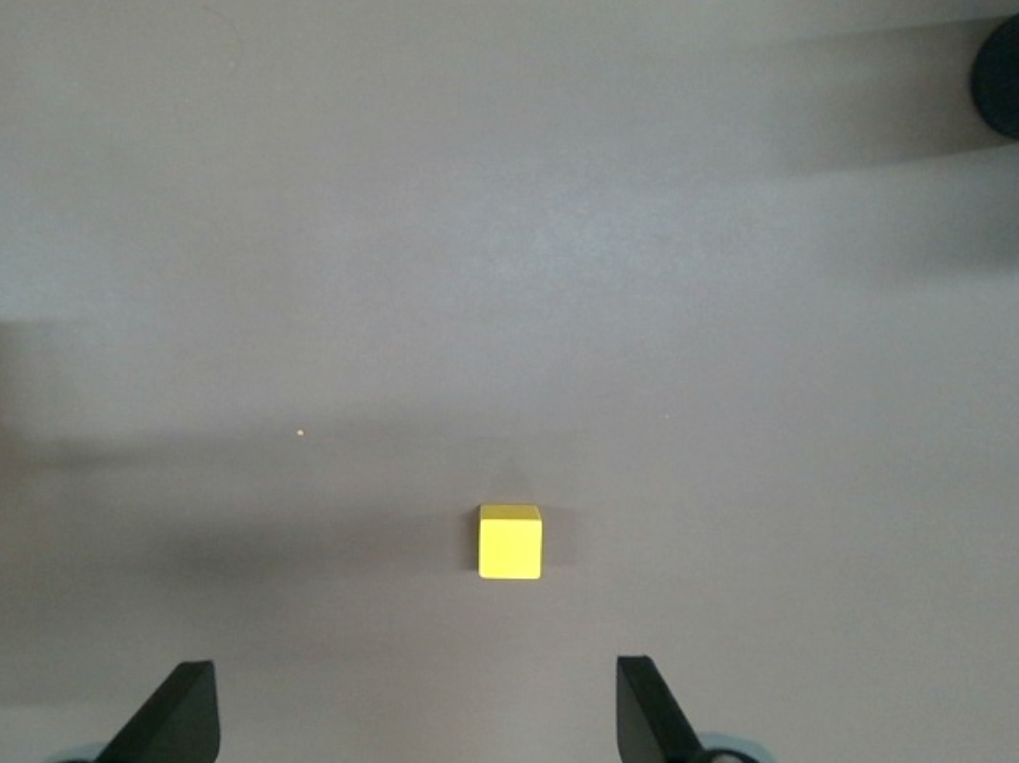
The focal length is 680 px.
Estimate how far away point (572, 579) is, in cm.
59.0
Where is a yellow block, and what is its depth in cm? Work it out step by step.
Position in the image: (511, 542)
Edges: (479, 541), (541, 541)
Span in pixels = 541 - 479 = 62 px
Physical span ~ 4.8 cm
Distance from the camera = focal length * physical span / span in pixels = 680 * 4.8 / 62 = 52.6 cm
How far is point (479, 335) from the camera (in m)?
0.561
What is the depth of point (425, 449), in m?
0.575
